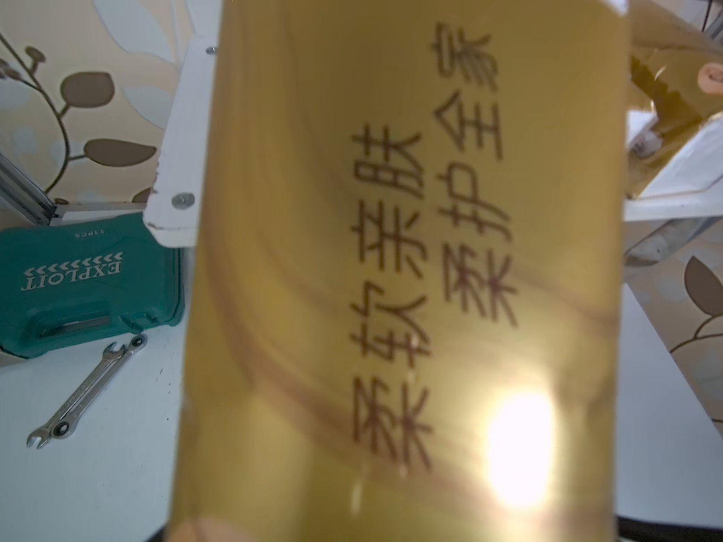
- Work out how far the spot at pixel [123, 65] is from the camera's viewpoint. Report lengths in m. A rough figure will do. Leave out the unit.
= 0.44
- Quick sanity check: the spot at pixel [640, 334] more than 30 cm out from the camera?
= Yes.
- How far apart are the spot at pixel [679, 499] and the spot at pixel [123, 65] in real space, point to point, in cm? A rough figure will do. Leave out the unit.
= 100
